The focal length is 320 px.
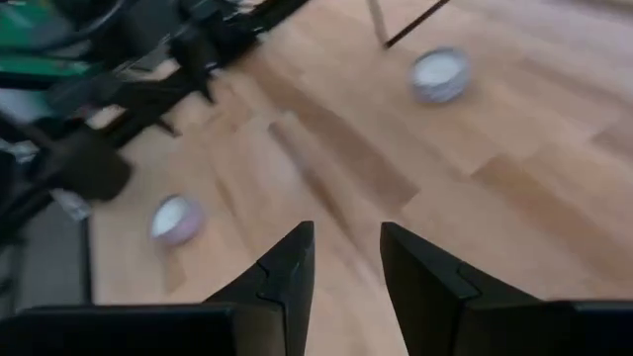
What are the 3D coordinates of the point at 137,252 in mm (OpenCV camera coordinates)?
(-255, 102, 439)

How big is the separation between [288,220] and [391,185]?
0.122m

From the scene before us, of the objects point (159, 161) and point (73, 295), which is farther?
point (159, 161)

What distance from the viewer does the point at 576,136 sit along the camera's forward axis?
288 mm

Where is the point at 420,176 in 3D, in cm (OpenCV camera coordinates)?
(10.0, -0.2, 33.0)

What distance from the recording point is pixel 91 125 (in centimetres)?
51.6

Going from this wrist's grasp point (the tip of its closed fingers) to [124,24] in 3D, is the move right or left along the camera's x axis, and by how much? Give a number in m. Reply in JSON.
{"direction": "left", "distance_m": 0.165}

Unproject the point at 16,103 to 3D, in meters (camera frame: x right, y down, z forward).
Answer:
(-0.467, -0.115, 0.484)

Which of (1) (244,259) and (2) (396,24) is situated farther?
(2) (396,24)

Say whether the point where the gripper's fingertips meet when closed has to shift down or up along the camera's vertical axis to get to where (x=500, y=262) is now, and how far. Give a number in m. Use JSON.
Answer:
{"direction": "down", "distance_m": 0.050}

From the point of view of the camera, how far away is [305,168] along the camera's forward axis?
15.62 inches

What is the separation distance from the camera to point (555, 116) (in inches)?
12.02

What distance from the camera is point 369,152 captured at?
14.59 inches

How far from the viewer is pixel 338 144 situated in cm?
39.5

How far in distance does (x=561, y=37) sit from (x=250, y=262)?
422 mm

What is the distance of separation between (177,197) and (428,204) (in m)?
0.309

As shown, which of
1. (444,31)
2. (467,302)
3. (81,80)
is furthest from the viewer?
(444,31)

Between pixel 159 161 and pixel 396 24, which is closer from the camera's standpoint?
pixel 396 24

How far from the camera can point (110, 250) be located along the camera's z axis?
0.465 meters

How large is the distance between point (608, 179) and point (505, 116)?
0.340 feet

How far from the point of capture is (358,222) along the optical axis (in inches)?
13.03

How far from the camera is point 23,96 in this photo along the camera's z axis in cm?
49.4

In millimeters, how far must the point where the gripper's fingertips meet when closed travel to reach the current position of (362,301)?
204

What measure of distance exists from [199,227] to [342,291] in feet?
0.713

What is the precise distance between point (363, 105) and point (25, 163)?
542 millimetres

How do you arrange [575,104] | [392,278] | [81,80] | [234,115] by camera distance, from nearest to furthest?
[392,278], [81,80], [575,104], [234,115]

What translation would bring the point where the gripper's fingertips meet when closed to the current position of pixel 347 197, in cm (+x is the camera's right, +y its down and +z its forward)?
(1.6, 0.2, 24.2)
